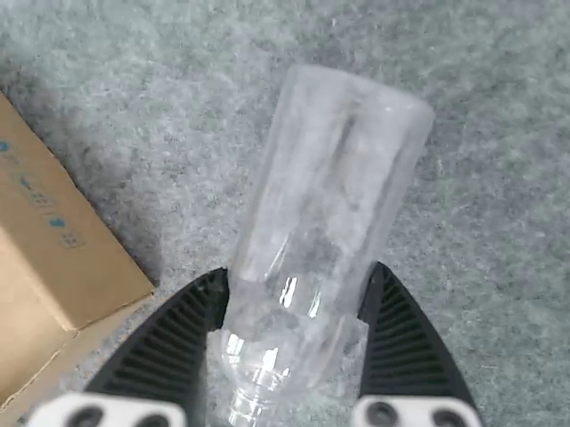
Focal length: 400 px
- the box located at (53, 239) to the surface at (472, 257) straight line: 17.6 cm
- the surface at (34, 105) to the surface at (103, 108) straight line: 4.3 cm
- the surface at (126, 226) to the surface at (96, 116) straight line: 5.7 cm
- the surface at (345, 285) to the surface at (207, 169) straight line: 9.2 cm
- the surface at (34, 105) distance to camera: 21.2 cm
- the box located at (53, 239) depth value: 17.3 cm
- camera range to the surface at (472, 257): 16.5 cm
